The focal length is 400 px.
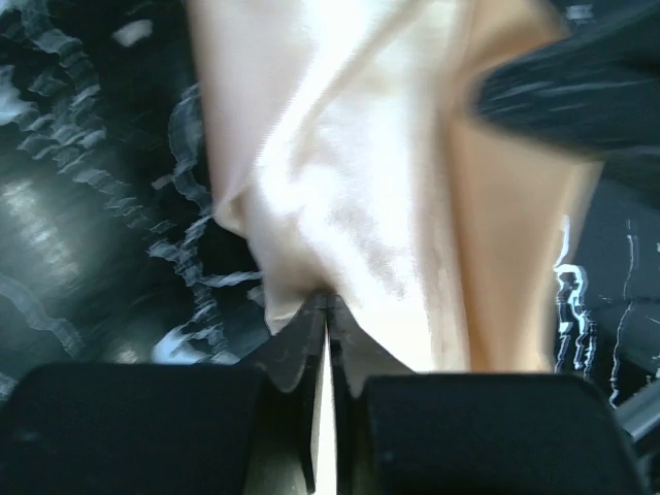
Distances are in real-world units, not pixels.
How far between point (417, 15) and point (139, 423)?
149 millimetres

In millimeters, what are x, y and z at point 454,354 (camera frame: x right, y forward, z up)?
(52, 171, -44)

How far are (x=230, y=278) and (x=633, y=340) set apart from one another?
0.268 meters

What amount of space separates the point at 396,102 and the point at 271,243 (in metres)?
0.067

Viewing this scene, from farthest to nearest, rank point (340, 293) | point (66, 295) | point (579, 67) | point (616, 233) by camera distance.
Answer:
point (616, 233)
point (340, 293)
point (66, 295)
point (579, 67)

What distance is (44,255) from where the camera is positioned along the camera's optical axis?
115 mm

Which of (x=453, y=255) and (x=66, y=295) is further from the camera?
(x=453, y=255)

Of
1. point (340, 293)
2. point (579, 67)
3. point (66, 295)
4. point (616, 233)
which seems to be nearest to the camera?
point (579, 67)

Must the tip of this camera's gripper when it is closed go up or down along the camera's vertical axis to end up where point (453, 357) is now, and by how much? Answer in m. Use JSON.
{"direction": "down", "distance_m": 0.026}

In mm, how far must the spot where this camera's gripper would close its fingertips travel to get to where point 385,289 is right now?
23

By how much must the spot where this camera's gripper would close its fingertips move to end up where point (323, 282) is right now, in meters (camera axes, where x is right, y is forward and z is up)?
(-0.001, -0.006, 0.008)

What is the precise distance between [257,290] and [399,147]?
7.3 centimetres

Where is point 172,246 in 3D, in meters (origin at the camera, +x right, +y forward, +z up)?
(-0.051, 0.128, 0.001)

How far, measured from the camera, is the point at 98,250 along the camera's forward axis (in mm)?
120

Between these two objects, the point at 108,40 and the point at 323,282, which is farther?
the point at 323,282

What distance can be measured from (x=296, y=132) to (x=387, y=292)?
0.068 m

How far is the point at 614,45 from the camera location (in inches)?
3.79

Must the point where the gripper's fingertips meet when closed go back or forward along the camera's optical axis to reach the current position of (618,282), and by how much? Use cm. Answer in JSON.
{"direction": "forward", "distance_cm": 8.3}

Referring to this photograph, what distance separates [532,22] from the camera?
15.1cm

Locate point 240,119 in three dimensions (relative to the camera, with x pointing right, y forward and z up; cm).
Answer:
(-2.7, 11.9, 3.9)

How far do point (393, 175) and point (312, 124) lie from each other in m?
0.036

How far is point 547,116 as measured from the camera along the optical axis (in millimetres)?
103

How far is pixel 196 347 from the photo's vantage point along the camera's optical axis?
142 millimetres

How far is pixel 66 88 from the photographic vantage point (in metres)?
0.104

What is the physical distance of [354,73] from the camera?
132mm

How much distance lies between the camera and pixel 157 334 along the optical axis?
0.443 feet
